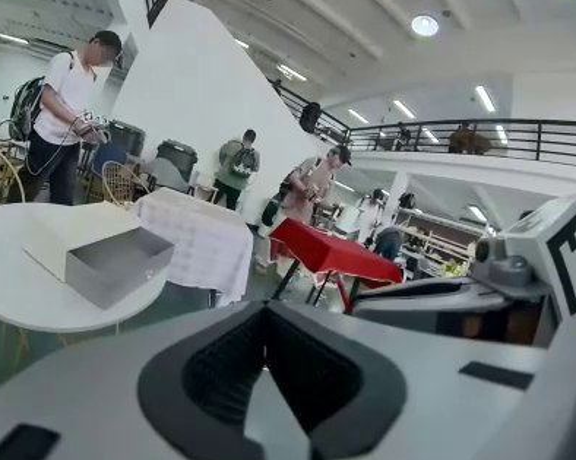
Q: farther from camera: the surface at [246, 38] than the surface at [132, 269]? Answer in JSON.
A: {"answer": true}
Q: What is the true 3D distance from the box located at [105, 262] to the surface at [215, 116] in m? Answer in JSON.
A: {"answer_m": 3.74}
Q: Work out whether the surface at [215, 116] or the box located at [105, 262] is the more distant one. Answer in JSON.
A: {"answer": "surface at [215, 116]"}
